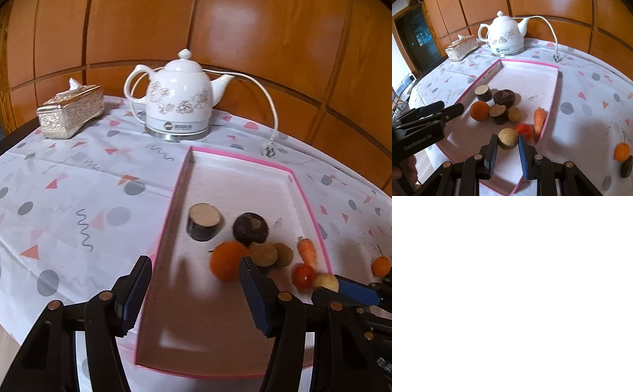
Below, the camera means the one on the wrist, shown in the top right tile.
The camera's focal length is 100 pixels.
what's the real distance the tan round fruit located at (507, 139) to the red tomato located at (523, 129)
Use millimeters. 51 millimeters.
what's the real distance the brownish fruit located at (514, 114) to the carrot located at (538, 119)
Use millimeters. 43 millimeters.
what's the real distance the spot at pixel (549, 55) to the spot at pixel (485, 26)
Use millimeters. 302 millimeters.
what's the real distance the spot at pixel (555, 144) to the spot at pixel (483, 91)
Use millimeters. 180 millimeters.
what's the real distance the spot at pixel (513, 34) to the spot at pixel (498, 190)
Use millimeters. 442 millimeters.
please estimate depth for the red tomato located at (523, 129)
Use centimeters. 15.2 centimeters.
